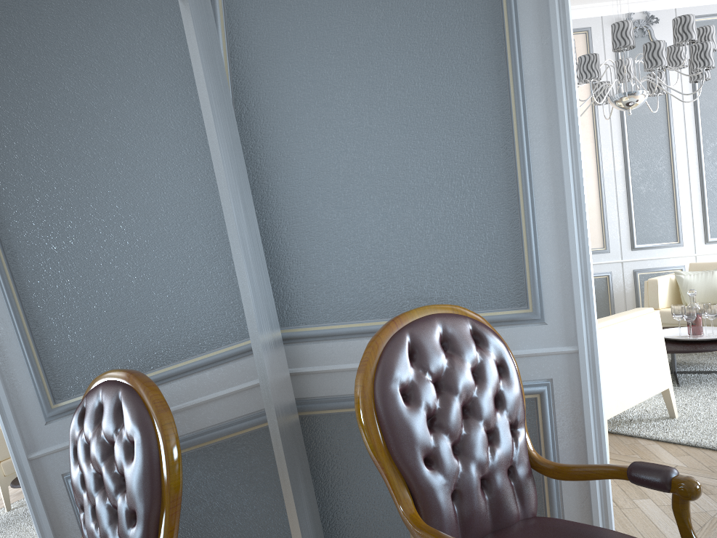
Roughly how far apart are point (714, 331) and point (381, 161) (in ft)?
10.7

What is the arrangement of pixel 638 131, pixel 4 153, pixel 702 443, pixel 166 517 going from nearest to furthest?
pixel 4 153 < pixel 166 517 < pixel 702 443 < pixel 638 131

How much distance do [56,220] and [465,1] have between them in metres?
1.35

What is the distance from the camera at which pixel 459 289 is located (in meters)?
1.73

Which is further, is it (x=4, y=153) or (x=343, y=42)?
(x=343, y=42)

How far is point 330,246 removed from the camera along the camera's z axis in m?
1.74

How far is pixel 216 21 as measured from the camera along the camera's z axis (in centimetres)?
172

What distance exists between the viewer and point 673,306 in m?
3.99

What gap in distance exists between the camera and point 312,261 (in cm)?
175

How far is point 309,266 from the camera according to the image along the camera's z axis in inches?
68.8

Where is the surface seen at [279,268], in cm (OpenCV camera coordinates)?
(-22, 0, 175)

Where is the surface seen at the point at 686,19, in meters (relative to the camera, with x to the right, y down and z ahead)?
(1.76, -1.33, 3.42)

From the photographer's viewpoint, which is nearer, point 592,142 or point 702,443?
point 702,443

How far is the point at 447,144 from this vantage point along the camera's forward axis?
5.62 ft

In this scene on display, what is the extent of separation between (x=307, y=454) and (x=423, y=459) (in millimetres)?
499

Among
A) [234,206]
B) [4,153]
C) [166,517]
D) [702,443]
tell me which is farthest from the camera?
[702,443]

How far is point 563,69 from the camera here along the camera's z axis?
170cm

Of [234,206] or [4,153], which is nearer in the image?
[4,153]

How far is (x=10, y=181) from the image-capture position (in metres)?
0.62

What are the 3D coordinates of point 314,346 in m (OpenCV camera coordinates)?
(-0.12, 0.21, 1.76)

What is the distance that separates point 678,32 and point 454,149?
97.3 inches

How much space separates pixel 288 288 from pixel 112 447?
1.05m

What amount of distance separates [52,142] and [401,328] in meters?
0.91
